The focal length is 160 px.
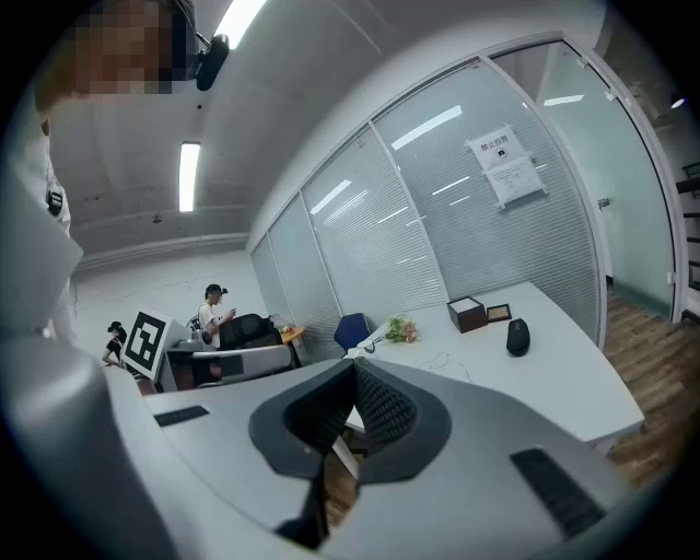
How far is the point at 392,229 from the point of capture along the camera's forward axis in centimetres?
127.3

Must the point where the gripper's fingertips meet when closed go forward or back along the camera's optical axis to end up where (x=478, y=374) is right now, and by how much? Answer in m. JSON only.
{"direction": "forward", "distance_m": 0.261}

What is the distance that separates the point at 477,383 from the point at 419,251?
3.206ft

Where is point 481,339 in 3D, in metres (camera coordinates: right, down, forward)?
(0.489, 0.234, 0.518)

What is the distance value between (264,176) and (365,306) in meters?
2.744

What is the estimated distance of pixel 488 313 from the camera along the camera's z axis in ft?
2.166

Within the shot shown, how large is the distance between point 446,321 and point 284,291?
7.868 ft

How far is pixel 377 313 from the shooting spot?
59.52 inches

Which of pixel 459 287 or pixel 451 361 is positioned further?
pixel 459 287

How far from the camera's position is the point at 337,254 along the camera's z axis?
5.562 ft

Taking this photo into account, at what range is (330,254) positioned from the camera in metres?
1.759

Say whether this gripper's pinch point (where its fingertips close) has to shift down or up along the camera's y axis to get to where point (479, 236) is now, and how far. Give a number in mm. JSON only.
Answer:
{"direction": "up", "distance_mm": 325}

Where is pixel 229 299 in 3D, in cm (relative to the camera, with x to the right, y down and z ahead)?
(-249.9, 41.4, 284.4)

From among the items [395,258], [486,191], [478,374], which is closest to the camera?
[478,374]

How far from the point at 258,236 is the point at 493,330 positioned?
3.456m

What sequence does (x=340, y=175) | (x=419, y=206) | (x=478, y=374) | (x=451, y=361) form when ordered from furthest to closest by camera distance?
1. (x=340, y=175)
2. (x=419, y=206)
3. (x=451, y=361)
4. (x=478, y=374)

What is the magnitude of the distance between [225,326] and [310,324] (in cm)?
145.4

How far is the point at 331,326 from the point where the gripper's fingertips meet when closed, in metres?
1.980

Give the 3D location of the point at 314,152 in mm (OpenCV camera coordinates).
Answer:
(-458, -1467, 1624)

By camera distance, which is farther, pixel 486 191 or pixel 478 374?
pixel 486 191

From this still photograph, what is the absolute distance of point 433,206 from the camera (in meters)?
1.049

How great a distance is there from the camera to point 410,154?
1.051 metres

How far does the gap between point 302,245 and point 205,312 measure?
1440 mm

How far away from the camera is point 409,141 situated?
1026 millimetres

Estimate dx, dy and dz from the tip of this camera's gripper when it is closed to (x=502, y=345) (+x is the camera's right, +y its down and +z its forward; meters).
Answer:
(0.510, 0.172, 0.318)

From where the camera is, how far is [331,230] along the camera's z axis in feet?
5.507
